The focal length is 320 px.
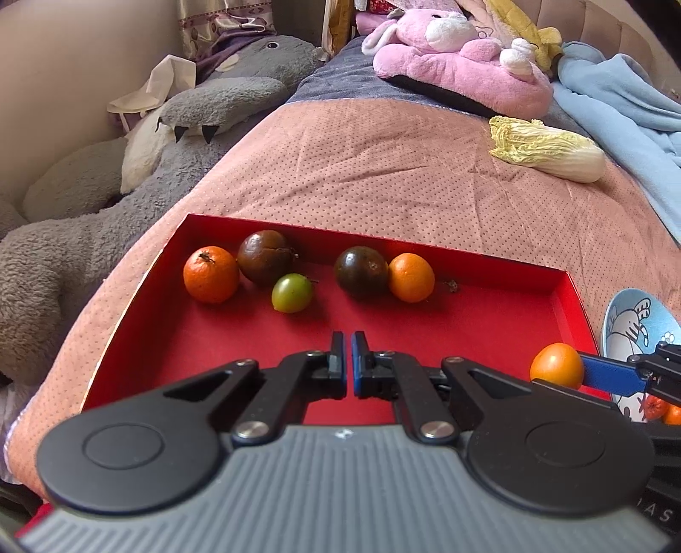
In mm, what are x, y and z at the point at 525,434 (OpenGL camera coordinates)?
(40, -38, -54)

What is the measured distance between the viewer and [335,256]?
0.242 meters

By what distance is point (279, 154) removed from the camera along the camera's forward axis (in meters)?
0.336

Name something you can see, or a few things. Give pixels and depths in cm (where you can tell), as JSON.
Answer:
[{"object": "small green fruit", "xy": [292, 293], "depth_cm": 20.2}, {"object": "big grey plush", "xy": [84, 239], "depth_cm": 48.9}, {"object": "red tray", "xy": [489, 323], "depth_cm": 22.7}, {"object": "napa cabbage", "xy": [549, 149], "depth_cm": 37.4}, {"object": "blue blanket", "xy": [616, 110]}, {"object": "blue cartoon bowl", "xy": [639, 315]}]

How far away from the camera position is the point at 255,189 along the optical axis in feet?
0.964

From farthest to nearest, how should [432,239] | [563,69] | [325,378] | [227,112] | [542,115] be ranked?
[563,69]
[227,112]
[542,115]
[432,239]
[325,378]

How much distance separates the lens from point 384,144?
375mm

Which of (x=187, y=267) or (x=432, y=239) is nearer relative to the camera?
(x=187, y=267)

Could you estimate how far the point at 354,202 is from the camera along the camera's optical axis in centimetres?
30.0

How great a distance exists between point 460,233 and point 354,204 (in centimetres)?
10.6

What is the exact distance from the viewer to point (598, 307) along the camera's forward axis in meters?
0.245

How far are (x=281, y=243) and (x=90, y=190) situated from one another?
0.759 metres

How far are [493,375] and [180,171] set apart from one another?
2.359ft

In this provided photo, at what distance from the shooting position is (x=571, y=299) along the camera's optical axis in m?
0.219

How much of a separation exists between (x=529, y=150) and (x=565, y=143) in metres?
0.064

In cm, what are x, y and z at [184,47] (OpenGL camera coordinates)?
(-69.0, 92.6, -99.8)

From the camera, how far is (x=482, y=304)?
0.237 m

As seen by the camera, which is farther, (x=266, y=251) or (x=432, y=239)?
(x=432, y=239)
